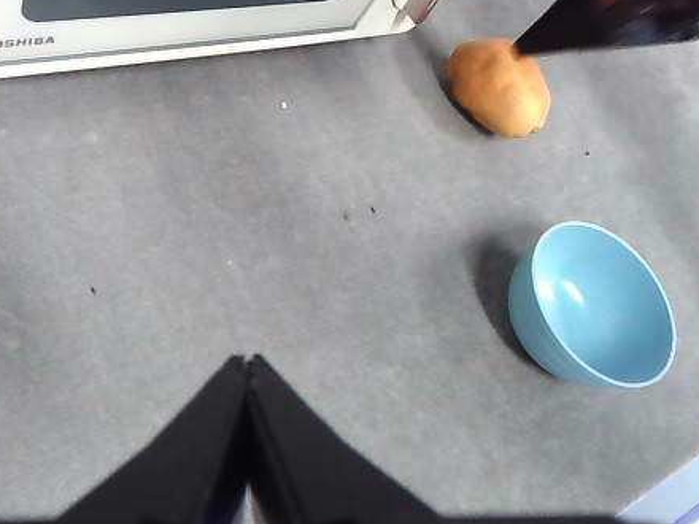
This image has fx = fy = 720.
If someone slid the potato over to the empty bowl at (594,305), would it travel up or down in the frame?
down

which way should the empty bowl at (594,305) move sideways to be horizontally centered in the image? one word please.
left

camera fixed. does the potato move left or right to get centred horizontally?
left

